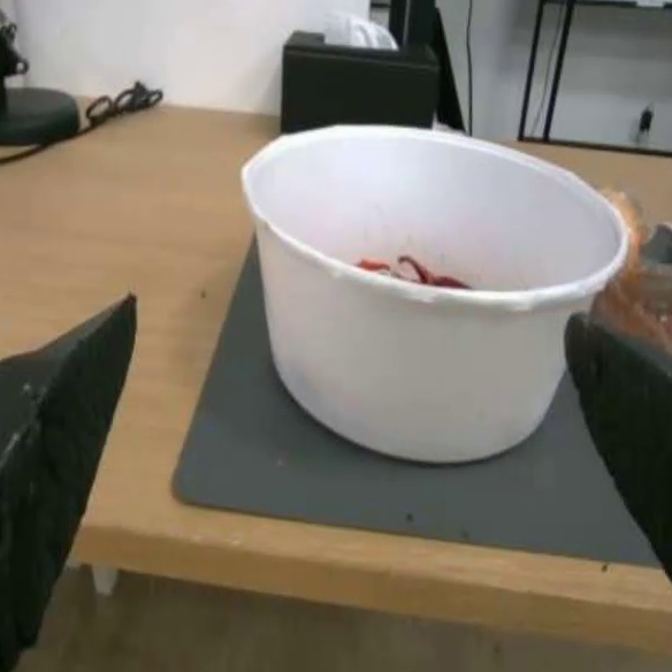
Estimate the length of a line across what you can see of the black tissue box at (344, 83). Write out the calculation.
Actual size ≈ 19.9 cm
Edge pixels: (282, 81), (437, 86)
Apparent size = √((437 - 282)² + (86 - 81)²) = 155 px
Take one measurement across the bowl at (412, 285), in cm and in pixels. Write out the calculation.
Actual size ≈ 22.4 cm
Edge pixels: (367, 446), (456, 134)
Apparent size = √((456 - 367)² + (446 - 134)²) = 324 px
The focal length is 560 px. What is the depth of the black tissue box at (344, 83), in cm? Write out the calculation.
Depth = focal length · actual size / apparent size = 560 · 19.9 / 155 = 71.9 cm
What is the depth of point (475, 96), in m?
3.02
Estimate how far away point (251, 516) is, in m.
0.30
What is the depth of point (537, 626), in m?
0.28
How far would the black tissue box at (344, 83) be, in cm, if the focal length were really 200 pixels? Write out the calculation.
Depth = focal length · actual size / apparent size = 200 · 19.9 / 155 = 25.7 cm
